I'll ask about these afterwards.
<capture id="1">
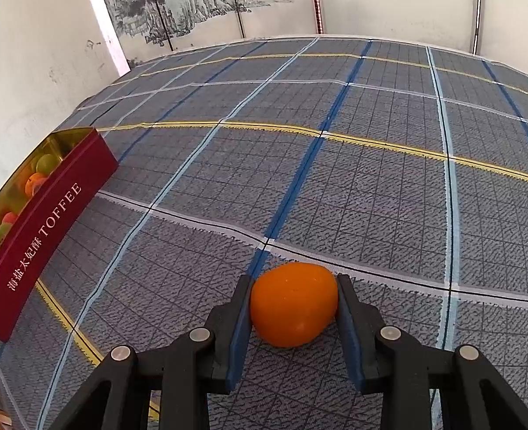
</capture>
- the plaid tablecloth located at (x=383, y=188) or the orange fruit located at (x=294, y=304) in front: the orange fruit
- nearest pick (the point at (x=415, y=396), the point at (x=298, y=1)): the point at (x=415, y=396)
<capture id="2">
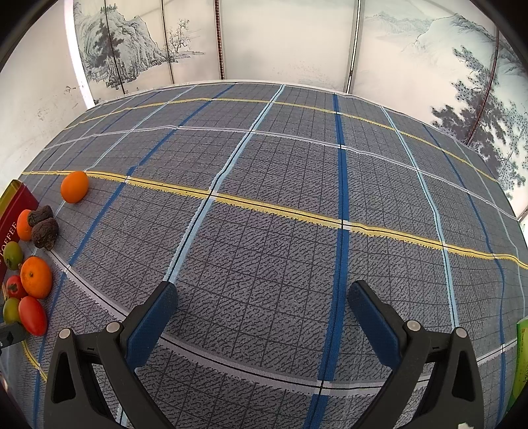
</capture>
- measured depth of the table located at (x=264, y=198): 6 inches
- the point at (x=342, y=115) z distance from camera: 10 inches
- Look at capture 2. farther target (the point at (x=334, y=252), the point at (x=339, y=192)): the point at (x=339, y=192)
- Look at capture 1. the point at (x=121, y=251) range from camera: 7 inches
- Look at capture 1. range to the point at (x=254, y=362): 4 inches
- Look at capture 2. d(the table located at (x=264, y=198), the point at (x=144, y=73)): 54 inches
